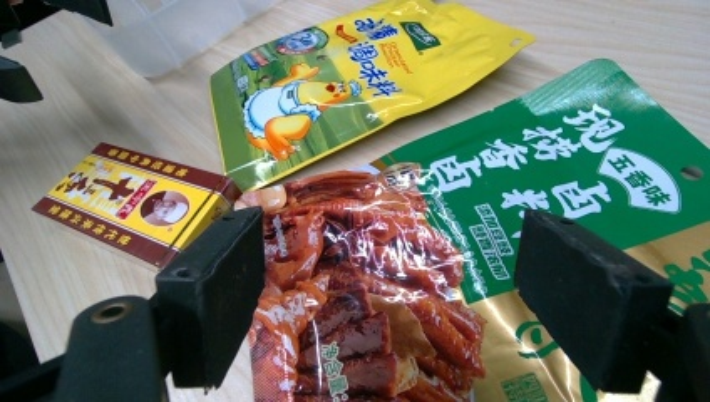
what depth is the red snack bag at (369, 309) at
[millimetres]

151 millimetres

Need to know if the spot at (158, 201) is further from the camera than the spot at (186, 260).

Yes

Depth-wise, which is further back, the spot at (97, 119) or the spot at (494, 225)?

The spot at (97, 119)

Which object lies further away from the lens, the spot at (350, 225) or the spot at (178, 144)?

The spot at (178, 144)

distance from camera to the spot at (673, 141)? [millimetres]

174 millimetres

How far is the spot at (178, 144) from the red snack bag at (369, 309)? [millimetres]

197 millimetres

